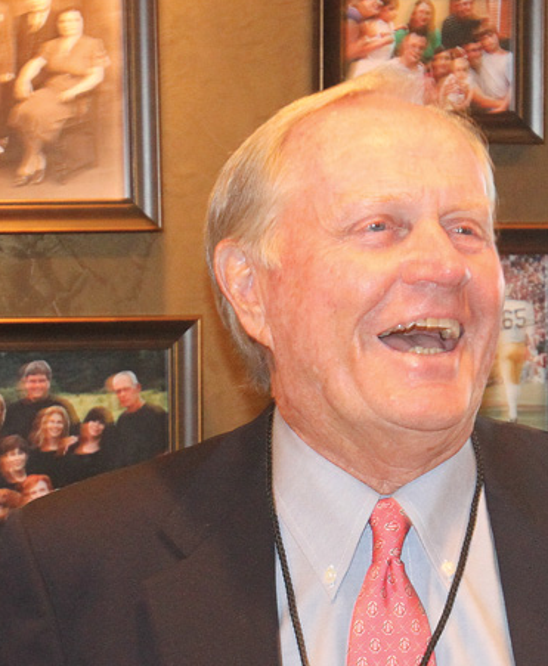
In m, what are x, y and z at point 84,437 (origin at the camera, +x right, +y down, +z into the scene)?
(-0.36, 0.20, 2.28)

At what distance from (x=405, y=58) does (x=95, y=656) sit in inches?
54.2

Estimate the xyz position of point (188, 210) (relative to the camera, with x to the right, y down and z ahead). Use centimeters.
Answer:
(-16, -23, 232)

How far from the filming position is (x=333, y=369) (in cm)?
149

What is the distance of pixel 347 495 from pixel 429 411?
0.18 m

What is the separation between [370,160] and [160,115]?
33.9 inches

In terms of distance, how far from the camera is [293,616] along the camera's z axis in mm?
1464

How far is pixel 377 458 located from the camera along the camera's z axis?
152 centimetres

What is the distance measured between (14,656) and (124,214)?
3.32ft

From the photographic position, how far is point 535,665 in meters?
1.42

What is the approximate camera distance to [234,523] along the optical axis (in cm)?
155

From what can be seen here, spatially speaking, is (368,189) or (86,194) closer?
(368,189)

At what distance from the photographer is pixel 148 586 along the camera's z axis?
1.48 m

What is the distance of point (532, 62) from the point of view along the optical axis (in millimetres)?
2395

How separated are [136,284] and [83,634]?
0.96m

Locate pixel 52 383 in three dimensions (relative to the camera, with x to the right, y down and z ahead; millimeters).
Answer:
(-416, 94, 2263)

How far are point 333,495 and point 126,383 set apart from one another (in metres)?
0.84

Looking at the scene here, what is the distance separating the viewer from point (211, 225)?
175 centimetres

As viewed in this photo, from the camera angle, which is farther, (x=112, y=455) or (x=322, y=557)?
(x=112, y=455)

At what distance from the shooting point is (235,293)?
1.69 m

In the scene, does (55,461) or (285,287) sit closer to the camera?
(285,287)
